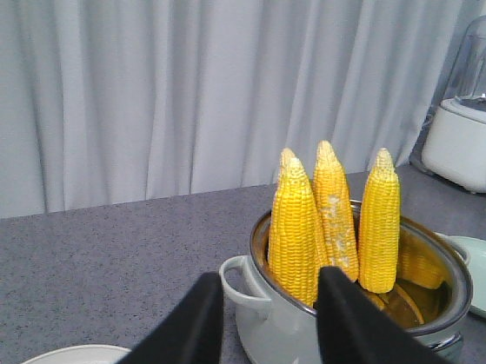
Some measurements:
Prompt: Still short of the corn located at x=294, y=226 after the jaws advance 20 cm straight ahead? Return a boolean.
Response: True

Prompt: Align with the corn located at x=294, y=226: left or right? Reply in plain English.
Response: Relative to the gripper, the corn located at x=294, y=226 is on the right.

